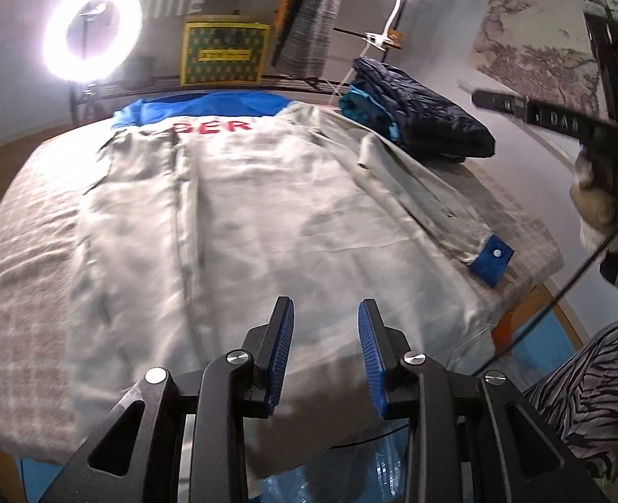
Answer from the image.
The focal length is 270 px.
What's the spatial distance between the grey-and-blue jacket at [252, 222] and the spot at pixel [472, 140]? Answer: 50.3 centimeters
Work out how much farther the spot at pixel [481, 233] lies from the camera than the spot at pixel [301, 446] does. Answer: 20.5 centimeters
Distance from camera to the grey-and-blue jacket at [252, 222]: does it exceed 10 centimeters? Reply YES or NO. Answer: YES
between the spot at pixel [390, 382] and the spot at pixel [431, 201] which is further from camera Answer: the spot at pixel [431, 201]
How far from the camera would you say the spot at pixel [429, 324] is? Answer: 25.8 centimeters
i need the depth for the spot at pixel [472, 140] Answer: 48.8 centimeters
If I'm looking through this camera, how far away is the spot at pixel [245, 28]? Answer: 78.9 centimeters
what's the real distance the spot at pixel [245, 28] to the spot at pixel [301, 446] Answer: 121.6 centimeters
